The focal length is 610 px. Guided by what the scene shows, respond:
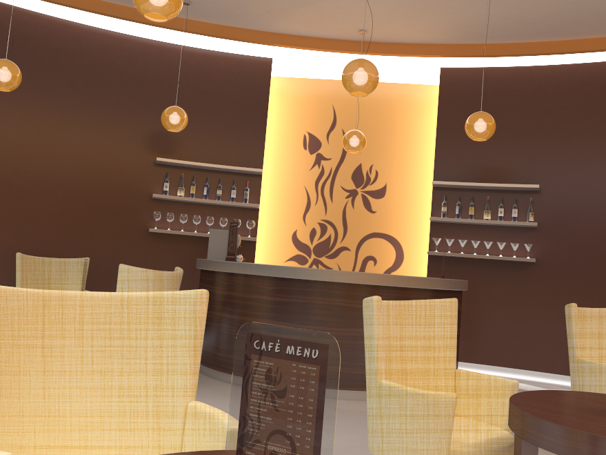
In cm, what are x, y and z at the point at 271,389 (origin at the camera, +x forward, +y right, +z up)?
(105, -5, -28)

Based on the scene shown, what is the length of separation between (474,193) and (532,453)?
18.9 ft

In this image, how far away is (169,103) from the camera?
7773 millimetres

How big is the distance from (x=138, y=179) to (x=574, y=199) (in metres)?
5.28

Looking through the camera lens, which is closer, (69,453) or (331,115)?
(69,453)

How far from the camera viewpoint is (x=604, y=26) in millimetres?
6641

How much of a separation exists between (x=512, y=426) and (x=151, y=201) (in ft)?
20.2

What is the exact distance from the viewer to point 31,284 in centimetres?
633

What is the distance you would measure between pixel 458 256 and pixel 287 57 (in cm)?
346

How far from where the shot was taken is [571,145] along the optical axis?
23.7 feet

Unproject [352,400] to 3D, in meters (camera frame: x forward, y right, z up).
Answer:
(5.27, 0.43, -1.48)

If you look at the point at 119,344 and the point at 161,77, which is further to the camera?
the point at 161,77

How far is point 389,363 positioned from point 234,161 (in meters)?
5.40

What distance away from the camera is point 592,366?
3765 millimetres

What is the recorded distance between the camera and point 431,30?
717 centimetres

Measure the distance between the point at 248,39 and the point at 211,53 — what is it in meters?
0.59

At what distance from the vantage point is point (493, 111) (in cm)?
760

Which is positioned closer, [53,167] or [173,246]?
[53,167]

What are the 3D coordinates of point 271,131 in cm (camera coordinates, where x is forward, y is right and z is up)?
(877, -46, 138)

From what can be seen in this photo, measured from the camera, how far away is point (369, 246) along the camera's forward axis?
852 cm

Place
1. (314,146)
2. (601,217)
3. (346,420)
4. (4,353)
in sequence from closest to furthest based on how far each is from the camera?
1. (4,353)
2. (346,420)
3. (601,217)
4. (314,146)

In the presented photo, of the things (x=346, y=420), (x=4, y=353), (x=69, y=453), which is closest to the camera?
(x=4, y=353)

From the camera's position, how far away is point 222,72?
7.95 m
